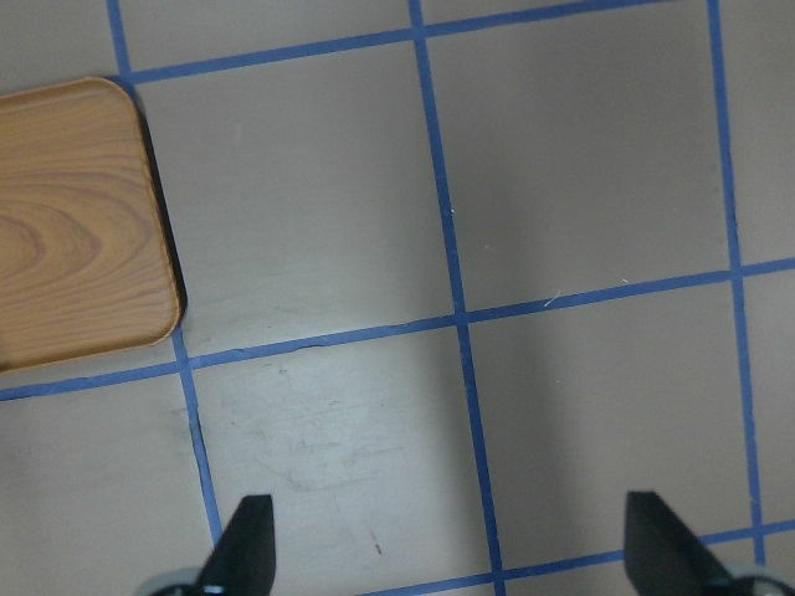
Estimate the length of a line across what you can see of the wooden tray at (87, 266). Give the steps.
Actual size ≈ 21.8 cm
Edge pixels: (45, 89), (94, 352)
Apparent size = sqrt((94 - 45)^2 + (352 - 89)^2) = 268 px
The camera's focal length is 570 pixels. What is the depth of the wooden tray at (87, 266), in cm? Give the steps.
Depth = focal length * actual size / apparent size = 570 * 21.8 / 268 = 46.4 cm
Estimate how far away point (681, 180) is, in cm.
48.5
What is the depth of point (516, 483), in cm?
51.0
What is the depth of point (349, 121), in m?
0.47
